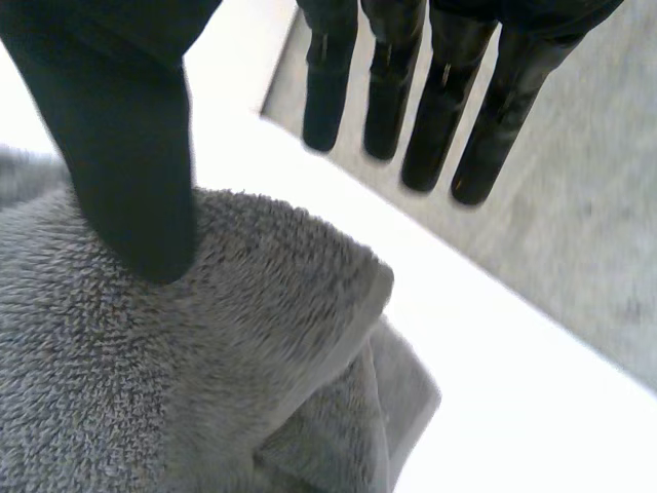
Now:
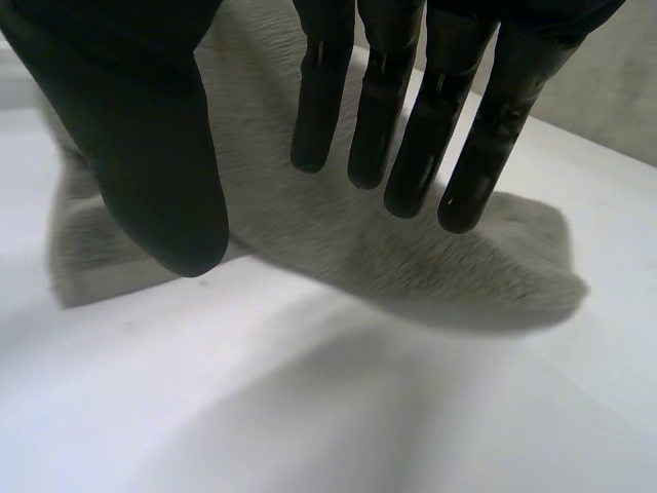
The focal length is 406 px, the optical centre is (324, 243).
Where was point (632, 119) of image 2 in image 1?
[518, 255]
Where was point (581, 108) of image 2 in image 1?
[473, 233]
